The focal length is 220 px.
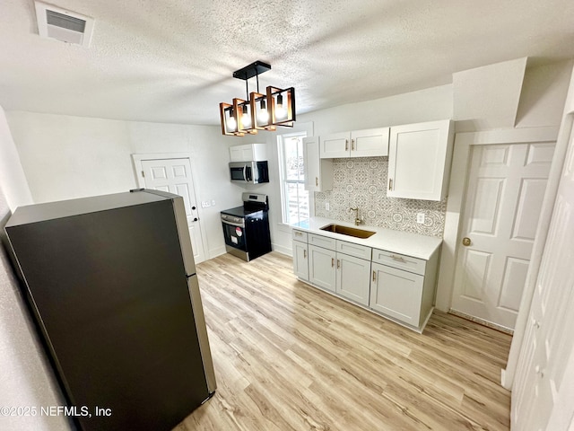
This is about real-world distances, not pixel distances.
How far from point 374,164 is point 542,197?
1.54 meters

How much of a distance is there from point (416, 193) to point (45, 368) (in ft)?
9.95

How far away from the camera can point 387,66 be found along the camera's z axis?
1741 millimetres

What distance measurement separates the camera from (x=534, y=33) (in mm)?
1298

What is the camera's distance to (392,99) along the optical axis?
262cm

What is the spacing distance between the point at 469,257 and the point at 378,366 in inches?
60.8

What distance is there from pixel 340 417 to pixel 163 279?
1.63 metres

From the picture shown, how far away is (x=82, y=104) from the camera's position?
2.33m

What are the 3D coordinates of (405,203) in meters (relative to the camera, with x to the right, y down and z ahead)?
(1.47, -0.15, 2.72)

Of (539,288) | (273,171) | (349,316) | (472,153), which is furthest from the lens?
(273,171)

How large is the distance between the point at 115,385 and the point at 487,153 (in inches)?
139

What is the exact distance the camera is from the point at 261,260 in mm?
4242

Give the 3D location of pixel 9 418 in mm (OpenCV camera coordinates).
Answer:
(-858, 628, 679)

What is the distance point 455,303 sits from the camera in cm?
257

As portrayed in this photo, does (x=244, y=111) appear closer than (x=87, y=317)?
No

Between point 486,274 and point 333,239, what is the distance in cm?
164

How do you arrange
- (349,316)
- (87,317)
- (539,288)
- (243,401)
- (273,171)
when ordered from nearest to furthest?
(87,317), (539,288), (243,401), (349,316), (273,171)

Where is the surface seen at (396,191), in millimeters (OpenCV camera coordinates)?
(1253, -271, 2504)

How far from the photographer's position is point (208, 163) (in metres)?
4.27

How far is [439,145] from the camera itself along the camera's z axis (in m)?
2.13

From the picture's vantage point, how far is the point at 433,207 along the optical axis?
252cm

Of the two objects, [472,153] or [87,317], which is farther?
[472,153]
